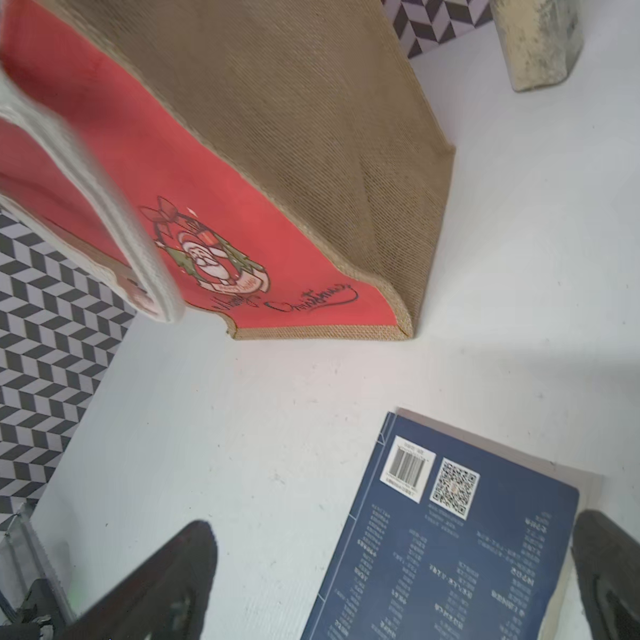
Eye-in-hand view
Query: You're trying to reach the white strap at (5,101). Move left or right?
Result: Left.
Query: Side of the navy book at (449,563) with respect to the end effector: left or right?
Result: Right.
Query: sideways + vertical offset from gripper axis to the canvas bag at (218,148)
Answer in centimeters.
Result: Left 6.1 centimeters / up 8.4 centimeters.
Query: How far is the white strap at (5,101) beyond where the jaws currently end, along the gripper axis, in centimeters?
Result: Around 9.2 centimeters.
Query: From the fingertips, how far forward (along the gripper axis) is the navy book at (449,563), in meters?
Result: Around 0.059 meters.
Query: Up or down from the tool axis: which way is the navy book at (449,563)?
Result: Down.
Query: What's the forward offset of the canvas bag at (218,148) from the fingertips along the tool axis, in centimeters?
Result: Around 10.4 centimeters.
